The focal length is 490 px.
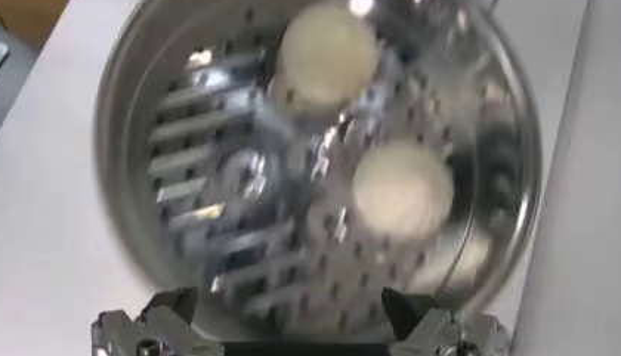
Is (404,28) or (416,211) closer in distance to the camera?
(416,211)

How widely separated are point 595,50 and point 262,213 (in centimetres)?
48.2

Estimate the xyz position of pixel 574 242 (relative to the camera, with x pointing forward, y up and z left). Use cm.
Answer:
(51.4, -6.6, -26.7)

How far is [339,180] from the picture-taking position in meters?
0.384

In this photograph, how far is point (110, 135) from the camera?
0.295m

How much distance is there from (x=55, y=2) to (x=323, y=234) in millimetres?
1258

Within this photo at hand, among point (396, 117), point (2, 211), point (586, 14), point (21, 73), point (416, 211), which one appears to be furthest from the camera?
point (21, 73)

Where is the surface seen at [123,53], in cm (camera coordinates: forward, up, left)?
(30.0, 7.9, 12.0)

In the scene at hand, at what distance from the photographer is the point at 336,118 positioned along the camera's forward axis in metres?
0.393

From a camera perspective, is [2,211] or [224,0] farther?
[2,211]

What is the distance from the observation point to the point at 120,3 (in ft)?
1.767

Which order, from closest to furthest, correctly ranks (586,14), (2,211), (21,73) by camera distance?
(2,211), (586,14), (21,73)

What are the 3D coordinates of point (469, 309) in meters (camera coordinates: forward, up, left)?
(0.314, -0.083, -0.099)

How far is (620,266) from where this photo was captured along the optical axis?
450 mm

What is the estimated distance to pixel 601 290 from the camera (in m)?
0.457

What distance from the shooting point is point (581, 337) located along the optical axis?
45.6cm

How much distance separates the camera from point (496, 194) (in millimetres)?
365

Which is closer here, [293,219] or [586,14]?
[293,219]

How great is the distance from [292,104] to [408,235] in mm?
136

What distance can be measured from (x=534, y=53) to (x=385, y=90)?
32.4cm

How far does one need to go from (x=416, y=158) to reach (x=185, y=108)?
17.7 centimetres

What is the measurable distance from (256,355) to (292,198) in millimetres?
220

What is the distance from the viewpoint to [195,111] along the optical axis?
0.370 m
